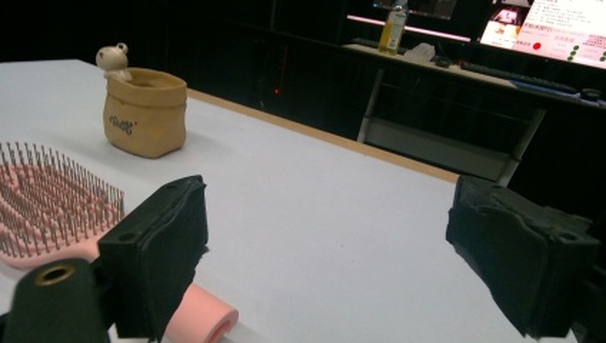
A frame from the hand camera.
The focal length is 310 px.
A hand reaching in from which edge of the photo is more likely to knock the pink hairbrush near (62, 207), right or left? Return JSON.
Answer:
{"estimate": "left"}
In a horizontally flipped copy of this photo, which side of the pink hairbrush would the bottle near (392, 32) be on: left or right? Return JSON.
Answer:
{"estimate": "left"}
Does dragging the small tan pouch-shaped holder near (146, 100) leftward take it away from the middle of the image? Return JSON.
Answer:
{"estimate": "yes"}
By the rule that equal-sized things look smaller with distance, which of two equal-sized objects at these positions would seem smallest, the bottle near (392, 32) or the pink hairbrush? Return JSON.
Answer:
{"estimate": "the bottle"}
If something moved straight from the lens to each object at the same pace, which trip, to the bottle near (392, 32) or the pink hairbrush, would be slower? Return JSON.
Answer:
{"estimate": "the bottle"}
